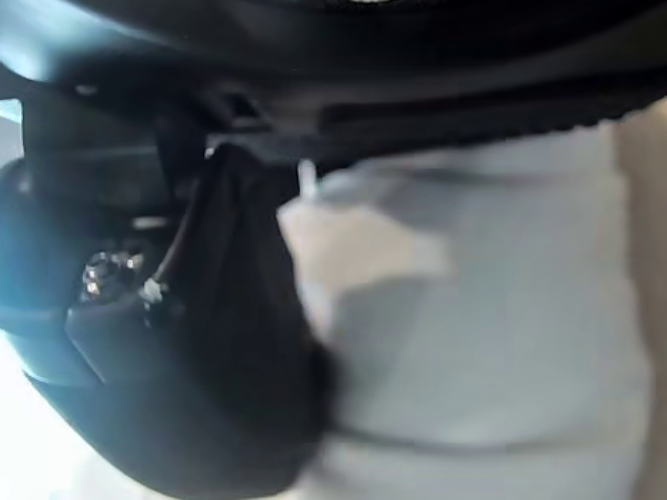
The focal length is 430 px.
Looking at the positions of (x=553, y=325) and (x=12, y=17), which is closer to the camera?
(x=12, y=17)

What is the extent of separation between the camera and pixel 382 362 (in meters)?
0.087

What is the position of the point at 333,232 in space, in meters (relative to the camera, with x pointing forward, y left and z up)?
(0.098, 0.000, 0.004)

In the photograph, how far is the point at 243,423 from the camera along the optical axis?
6.9 centimetres

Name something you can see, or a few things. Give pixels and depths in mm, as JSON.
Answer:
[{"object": "white cloth", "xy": [480, 350], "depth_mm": 89}]

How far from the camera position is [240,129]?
6.1 cm

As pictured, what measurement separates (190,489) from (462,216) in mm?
75

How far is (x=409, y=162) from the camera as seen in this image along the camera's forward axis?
9.2 cm

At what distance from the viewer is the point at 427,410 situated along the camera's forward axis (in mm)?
87

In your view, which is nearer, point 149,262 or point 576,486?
point 149,262

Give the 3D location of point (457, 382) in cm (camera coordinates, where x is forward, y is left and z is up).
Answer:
(8.7, -2.5, -2.7)

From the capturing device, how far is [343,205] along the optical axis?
0.102 meters

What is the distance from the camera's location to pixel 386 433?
0.087 m

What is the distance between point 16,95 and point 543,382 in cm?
9.6

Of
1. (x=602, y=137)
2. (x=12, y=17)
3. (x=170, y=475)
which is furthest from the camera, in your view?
(x=602, y=137)

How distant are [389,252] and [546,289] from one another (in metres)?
0.034

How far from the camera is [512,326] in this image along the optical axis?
89 mm

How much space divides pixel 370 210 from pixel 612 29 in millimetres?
57
